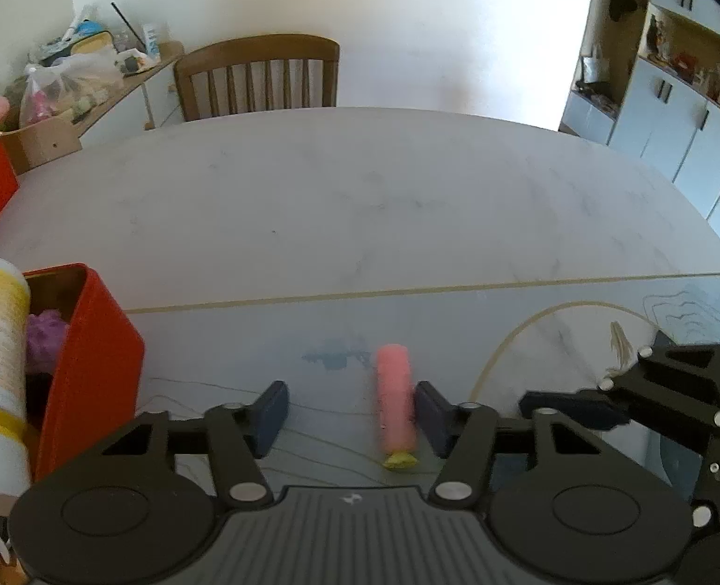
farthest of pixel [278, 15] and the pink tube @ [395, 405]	Pixel [278, 15].
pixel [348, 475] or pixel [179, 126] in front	Pixel [348, 475].
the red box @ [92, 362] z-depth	0.124 m.
